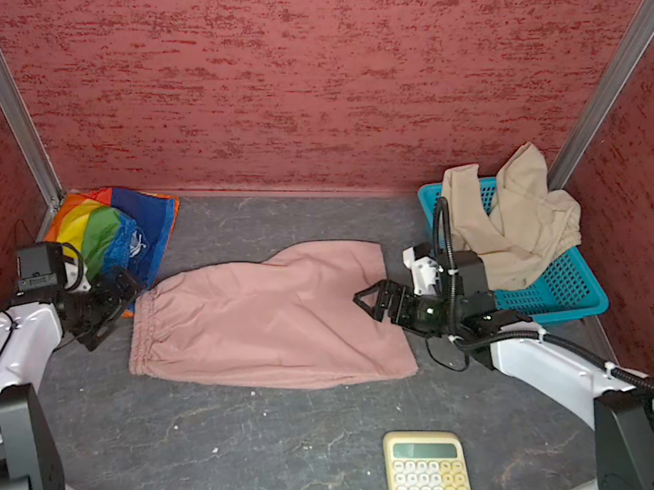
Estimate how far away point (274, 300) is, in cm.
103.5
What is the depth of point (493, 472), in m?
0.839
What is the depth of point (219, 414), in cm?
89.7
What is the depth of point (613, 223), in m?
1.054
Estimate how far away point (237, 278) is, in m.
1.053
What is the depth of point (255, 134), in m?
1.148
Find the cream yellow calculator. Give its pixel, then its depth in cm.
(427, 473), 82.1 cm
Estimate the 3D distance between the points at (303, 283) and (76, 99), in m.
0.612
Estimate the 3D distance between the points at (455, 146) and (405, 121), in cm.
14.5
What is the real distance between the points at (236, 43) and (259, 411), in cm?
67.9
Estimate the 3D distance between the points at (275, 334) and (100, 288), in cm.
34.3
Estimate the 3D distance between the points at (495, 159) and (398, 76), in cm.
34.3
